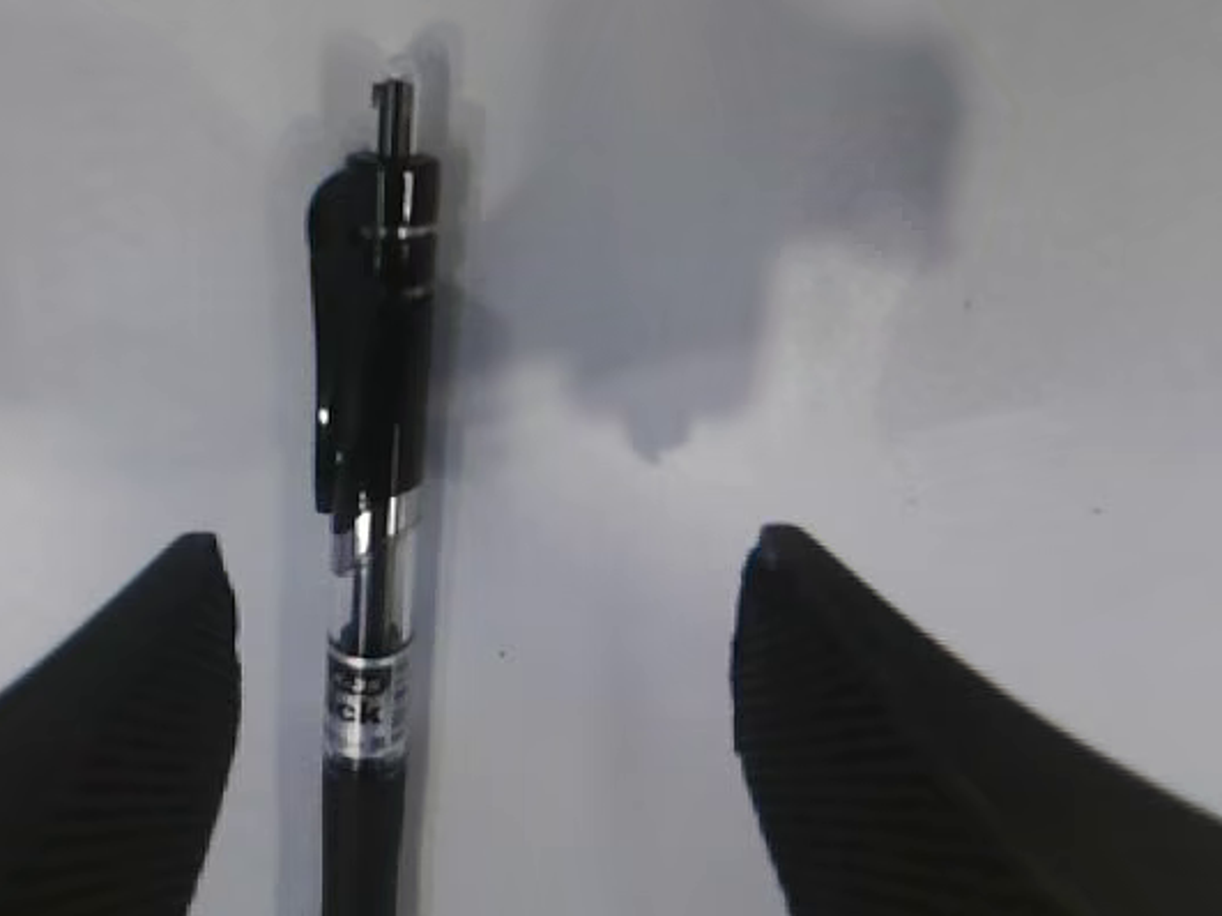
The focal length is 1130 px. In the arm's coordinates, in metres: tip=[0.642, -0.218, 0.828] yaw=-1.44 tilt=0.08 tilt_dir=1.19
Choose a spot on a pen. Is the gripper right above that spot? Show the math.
Pen: at (371, 219)
Going straight down, the gripper lands at: (491, 418)
Offset right in the image ~ -0.015 m
Offset up in the image ~ 0.030 m
Image right, in the arm's axes = (cos(yaw), sin(yaw)) = (cos(-1.44), sin(-1.44)) = (0.130, -0.991)
Image up, in the arm's axes = (-sin(yaw), cos(yaw)) = (0.991, 0.130)
Move = offset right * image right + offset up * image up = -0.015 * (0.130, -0.991) + 0.030 * (0.991, 0.130) = (0.028, 0.019) m
New position = tip + move = (0.642, -0.218) + (0.028, 0.019) = (0.670, -0.199) m
Distance to move = sqrt(0.028**2 + 0.019**2) = 0.034 m
Lined up (within 0.02 m)? 0.034 >= 0.02, so no
